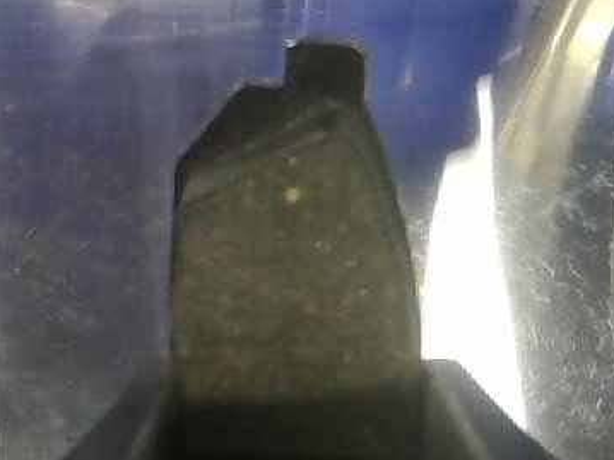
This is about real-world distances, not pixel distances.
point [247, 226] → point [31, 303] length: 285mm
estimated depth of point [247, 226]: 105mm
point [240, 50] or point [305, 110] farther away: point [240, 50]
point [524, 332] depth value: 421mm
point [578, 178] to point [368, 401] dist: 439mm
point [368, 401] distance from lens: 110mm
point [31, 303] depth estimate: 365mm
